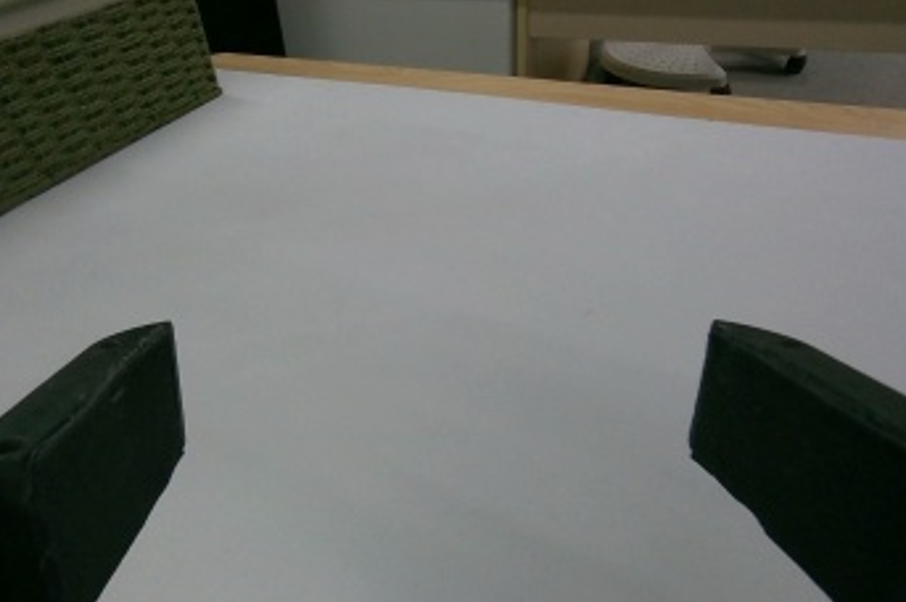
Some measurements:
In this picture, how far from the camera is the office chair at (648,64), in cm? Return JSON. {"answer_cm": 166.0}
